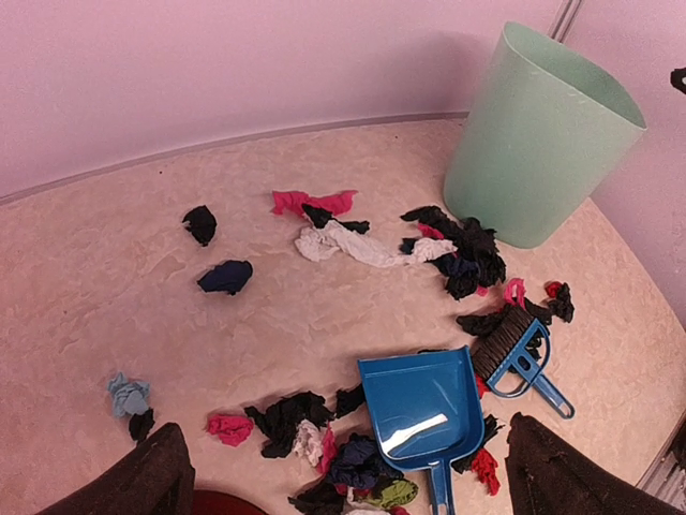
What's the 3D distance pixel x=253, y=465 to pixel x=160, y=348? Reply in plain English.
Pixel x=253, y=465 and pixel x=160, y=348 sit about 149 mm from each other.
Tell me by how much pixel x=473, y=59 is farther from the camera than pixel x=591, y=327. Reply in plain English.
Subtracting the depth of pixel x=591, y=327 from that of pixel x=473, y=59 gives 183 mm.
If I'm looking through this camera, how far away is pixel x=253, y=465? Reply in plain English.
The distance from the camera to pixel x=253, y=465 is 303 mm.
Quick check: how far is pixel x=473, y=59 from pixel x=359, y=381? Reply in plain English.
Pixel x=359, y=381 lies at a distance from pixel x=473, y=59 of about 637 mm.
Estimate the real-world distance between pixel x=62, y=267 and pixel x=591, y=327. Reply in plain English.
The segment joining pixel x=62, y=267 and pixel x=591, y=327 has a length of 714 mm.
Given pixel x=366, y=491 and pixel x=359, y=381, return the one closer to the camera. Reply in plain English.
Of the two, pixel x=366, y=491 and pixel x=359, y=381, the one nearest the camera is pixel x=366, y=491.
